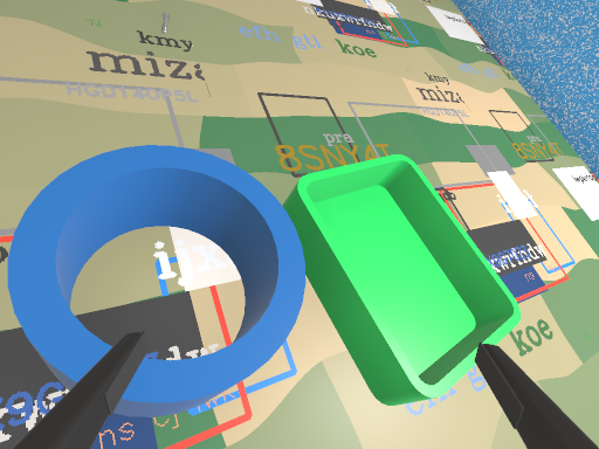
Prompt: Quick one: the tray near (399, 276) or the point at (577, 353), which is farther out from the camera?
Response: point at (577, 353)

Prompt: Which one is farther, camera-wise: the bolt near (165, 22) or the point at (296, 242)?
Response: bolt near (165, 22)

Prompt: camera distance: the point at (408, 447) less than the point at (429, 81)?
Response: Yes

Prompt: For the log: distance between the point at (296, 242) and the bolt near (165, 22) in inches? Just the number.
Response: 8

